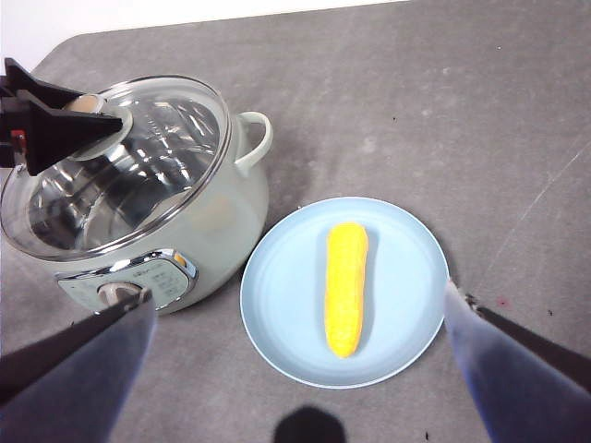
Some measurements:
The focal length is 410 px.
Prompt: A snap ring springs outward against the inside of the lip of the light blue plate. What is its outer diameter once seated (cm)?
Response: Approx. 19.1 centimetres.

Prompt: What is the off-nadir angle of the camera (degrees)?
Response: Approx. 39°.

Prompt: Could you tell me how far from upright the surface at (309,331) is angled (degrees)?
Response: Approx. 90°.

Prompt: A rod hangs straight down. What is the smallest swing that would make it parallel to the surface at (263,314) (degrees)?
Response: Approx. 67°.

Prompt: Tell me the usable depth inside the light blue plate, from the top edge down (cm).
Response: Approx. 1.8 centimetres.

